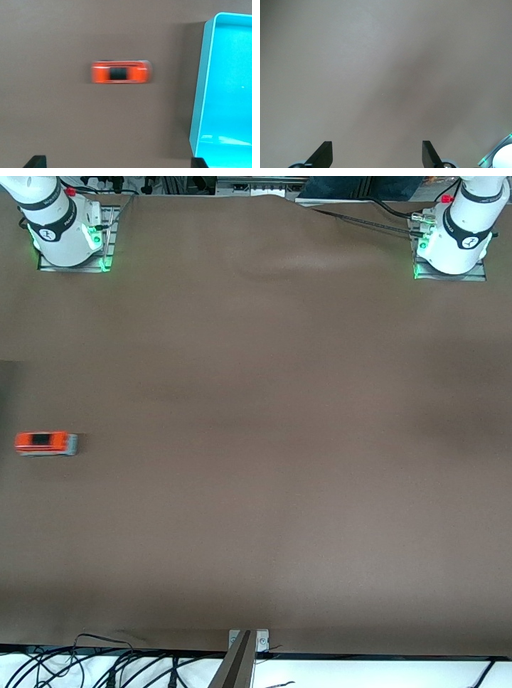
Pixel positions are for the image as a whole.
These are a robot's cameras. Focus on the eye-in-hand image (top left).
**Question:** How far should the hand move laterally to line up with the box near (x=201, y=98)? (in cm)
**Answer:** right: 15.0 centimeters

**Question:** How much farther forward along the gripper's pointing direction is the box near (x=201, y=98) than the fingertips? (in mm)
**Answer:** around 348 millimeters

